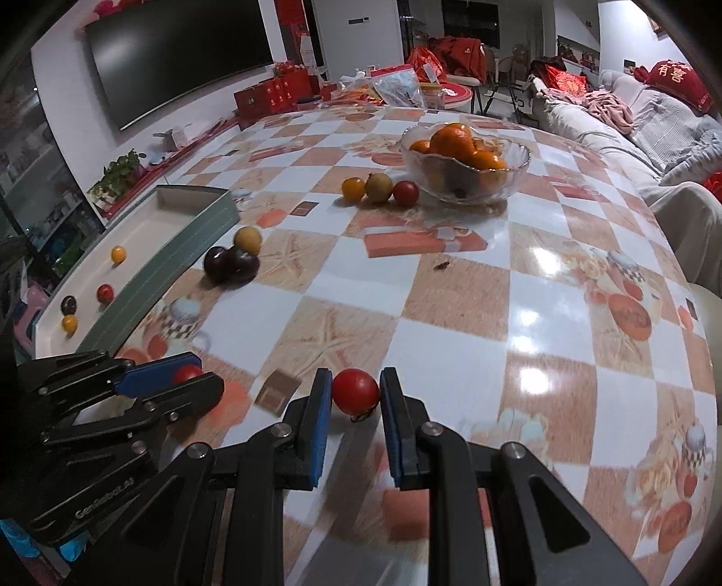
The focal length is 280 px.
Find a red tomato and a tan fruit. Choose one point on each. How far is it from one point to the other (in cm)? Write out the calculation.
Red tomato: at (405, 193), depth ~ 22.3 cm
Tan fruit: at (378, 187), depth ~ 22.4 cm
Difference across the image ~ 2.4 cm
Depth difference = 22.4 - 22.3 = 0.1 cm
Distance = sqrt(difference across the image**2 + depth difference**2) = sqrt(2.4**2 + 0.1**2) = 2.4 cm
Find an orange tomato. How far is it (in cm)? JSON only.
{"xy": [353, 188], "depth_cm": 23.6}
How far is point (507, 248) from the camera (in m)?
0.187
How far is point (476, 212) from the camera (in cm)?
21.8
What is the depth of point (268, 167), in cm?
33.3
